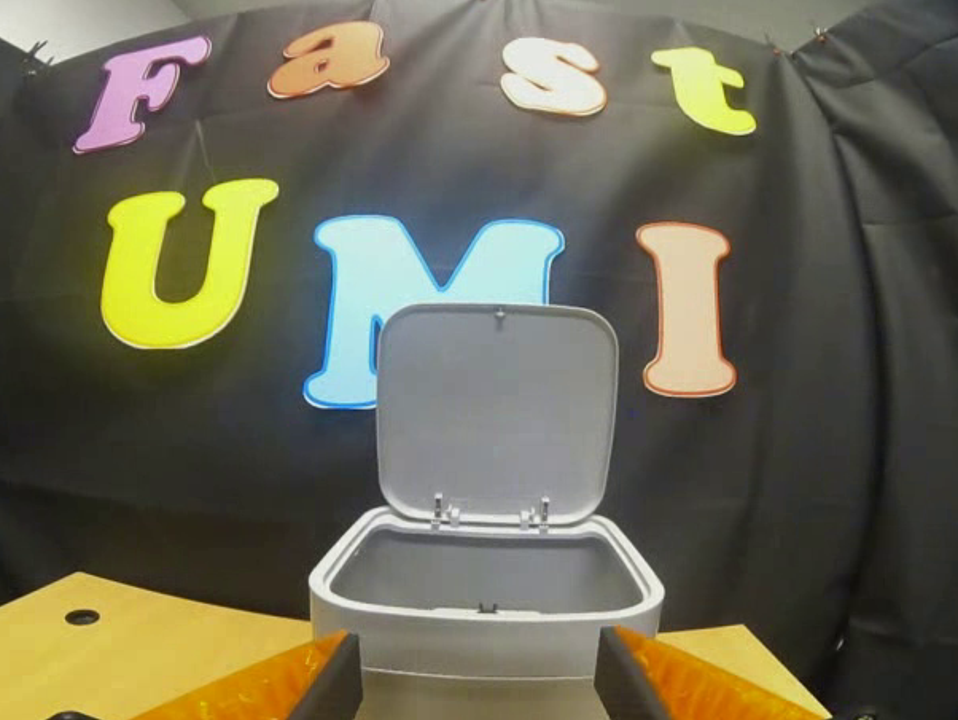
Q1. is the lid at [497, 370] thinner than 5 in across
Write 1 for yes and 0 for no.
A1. 0

